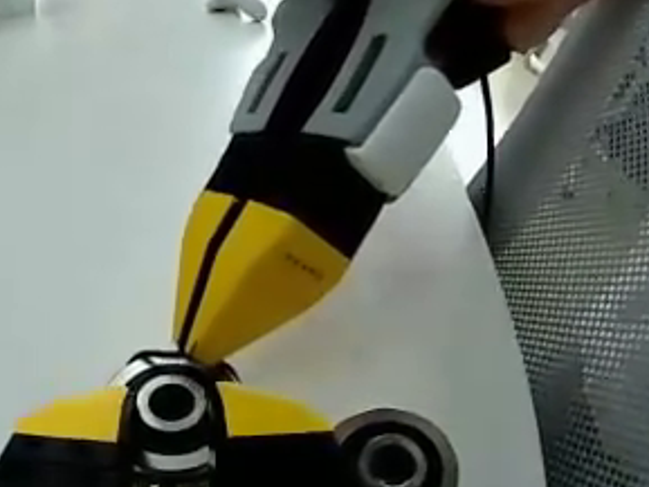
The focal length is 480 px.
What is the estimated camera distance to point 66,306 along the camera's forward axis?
167 mm

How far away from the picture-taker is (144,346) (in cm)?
16.1

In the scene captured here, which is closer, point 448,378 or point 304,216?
point 304,216

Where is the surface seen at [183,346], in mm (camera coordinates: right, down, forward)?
(-42, 33, 139)

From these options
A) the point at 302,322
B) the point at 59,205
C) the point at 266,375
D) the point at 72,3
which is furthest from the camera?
the point at 72,3

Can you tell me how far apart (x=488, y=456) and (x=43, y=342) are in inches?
6.49

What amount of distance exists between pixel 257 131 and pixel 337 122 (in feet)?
0.10

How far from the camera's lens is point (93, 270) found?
0.607 feet

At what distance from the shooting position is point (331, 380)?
165 millimetres

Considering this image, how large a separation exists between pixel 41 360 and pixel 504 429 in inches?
6.62

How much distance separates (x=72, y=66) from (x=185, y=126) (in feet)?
0.62

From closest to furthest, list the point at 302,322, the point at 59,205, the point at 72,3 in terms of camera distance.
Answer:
the point at 302,322
the point at 59,205
the point at 72,3

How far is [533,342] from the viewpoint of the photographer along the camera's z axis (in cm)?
20.9

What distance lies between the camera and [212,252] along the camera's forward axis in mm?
136

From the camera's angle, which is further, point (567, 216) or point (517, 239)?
point (517, 239)

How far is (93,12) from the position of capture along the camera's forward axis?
583 mm

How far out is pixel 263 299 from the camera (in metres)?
0.13

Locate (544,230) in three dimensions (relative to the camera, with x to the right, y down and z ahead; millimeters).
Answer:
(117, -3, 230)

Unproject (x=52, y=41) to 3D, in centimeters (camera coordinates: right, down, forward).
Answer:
(-31.3, -23.7, 45.3)

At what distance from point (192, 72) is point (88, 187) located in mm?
198

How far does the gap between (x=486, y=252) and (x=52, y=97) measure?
1.102ft

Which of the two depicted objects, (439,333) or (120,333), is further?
(439,333)

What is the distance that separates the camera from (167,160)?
0.867ft
